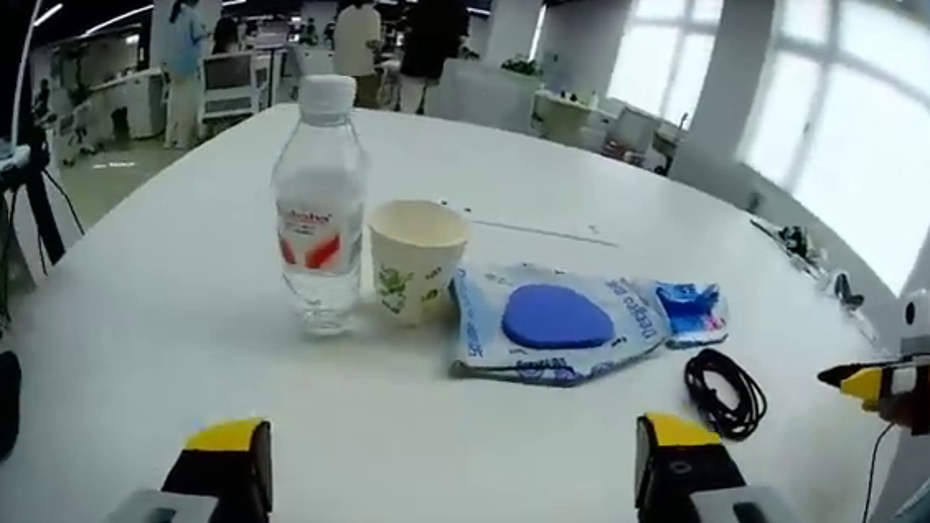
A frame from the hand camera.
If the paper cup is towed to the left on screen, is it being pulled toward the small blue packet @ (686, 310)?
no
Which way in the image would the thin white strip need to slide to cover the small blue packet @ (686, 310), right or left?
right
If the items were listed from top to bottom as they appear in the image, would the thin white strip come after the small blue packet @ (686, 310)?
no
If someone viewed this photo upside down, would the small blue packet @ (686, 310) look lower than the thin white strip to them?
no
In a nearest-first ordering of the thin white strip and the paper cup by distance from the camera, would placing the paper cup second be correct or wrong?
wrong
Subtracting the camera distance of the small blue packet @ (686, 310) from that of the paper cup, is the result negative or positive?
negative
